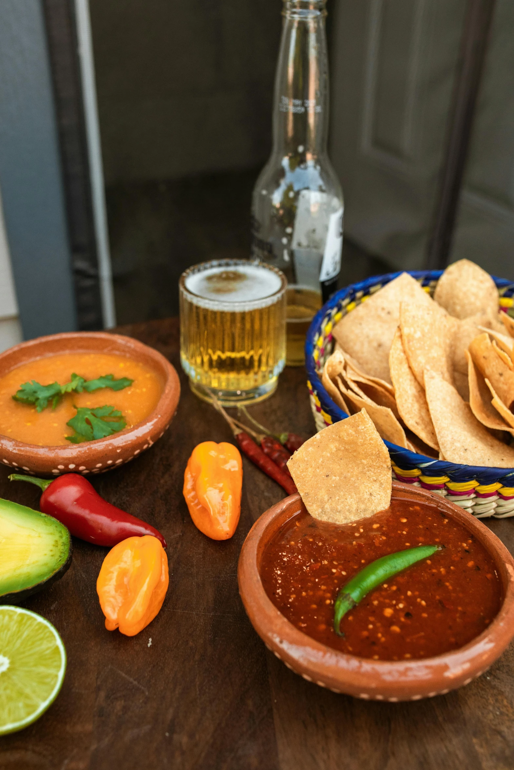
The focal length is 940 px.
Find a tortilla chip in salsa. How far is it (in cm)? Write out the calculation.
Pixel: (343, 471)
Endpoints: (327, 520), (363, 409)
Apparent span = sqrt((363 - 327)^2 + (520 - 409)^2) = 117 px
True span: about 5.8 cm
Depth = focal length * true span / apparent span = 940 * 5.8 / 117 = 46.6 cm
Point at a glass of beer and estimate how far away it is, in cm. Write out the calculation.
Pixel: (233, 329)
Endpoints: (231, 259), (234, 404)
Apparent span = sqrt((234 - 231)^2 + (404 - 259)^2) = 145 px
True span: about 9.3 cm
Depth = focal length * true span / apparent span = 940 * 9.3 / 145 = 60.3 cm
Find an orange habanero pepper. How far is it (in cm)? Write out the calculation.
Pixel: (214, 488)
Endpoints: (213, 441), (215, 539)
Apparent span = sqrt((215 - 213)^2 + (539 - 441)^2) = 98 px
True span: about 5.3 cm
Depth = focal length * true span / apparent span = 940 * 5.3 / 98 = 50.8 cm
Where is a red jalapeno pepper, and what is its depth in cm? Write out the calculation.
Pixel: (88, 510)
Endpoints: (12, 473), (165, 548)
Apparent span = sqrt((165 - 12)^2 + (548 - 473)^2) = 170 px
True span: about 8.8 cm
Depth = focal length * true span / apparent span = 940 * 8.8 / 170 = 48.7 cm
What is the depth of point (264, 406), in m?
0.621
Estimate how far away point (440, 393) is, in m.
0.528
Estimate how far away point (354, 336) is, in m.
0.588
